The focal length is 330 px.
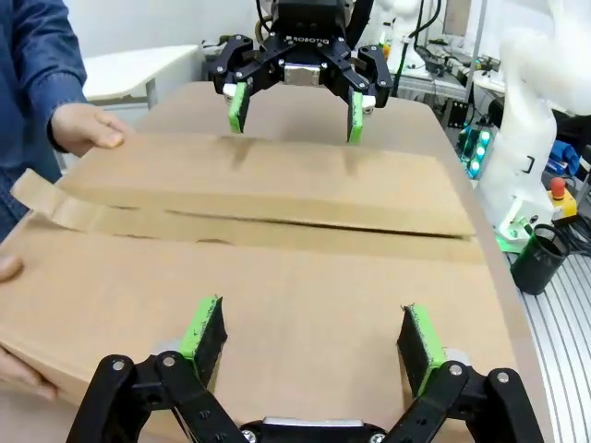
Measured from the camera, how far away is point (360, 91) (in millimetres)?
254

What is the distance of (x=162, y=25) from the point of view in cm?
205.5

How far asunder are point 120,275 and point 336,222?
0.14 meters

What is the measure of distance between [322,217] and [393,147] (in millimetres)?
361

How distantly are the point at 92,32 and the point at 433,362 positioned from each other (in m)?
2.15

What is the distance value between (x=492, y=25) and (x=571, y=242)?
3.956ft

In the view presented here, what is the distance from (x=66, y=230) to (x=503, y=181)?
0.64m

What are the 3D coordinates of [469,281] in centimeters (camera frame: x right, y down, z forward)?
(10.4, 3.3, 18.1)

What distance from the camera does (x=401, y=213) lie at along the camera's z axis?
0.743 ft

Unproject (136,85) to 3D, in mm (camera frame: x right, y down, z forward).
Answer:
(-433, -383, 784)

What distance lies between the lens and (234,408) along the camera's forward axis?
12.8cm

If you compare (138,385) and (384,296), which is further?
(384,296)

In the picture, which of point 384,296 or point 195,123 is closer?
point 384,296

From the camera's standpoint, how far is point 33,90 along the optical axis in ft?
1.04

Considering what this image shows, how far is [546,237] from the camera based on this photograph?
47.2 cm

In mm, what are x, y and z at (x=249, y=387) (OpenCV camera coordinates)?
(-20, 71, 135)

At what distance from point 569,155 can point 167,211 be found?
2.01 meters

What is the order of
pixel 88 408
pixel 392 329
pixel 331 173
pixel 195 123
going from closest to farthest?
1. pixel 88 408
2. pixel 392 329
3. pixel 331 173
4. pixel 195 123

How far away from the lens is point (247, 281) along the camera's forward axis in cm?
18.1

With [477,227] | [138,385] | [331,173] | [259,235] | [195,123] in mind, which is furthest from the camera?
[195,123]

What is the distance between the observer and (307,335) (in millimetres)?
156

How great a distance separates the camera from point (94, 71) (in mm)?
952
